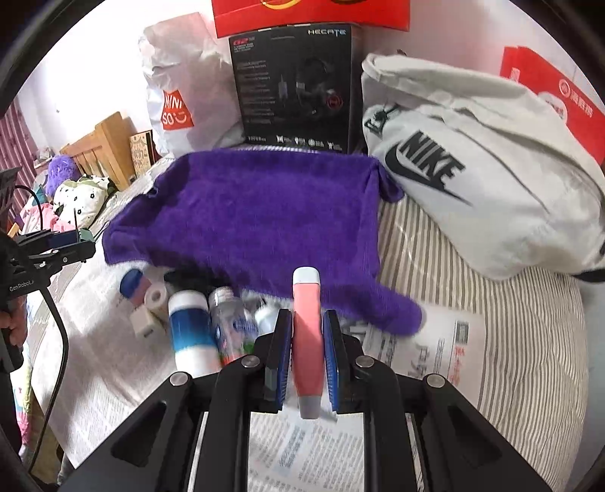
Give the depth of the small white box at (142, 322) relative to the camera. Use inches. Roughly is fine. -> 7 in
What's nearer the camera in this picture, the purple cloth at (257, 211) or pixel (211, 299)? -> Pixel (211, 299)
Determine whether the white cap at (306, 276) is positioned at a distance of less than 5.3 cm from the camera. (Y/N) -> N
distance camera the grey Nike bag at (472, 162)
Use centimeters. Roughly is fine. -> 18 cm
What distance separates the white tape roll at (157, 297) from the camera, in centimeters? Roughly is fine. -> 19 cm
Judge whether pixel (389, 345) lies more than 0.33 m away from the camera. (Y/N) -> N
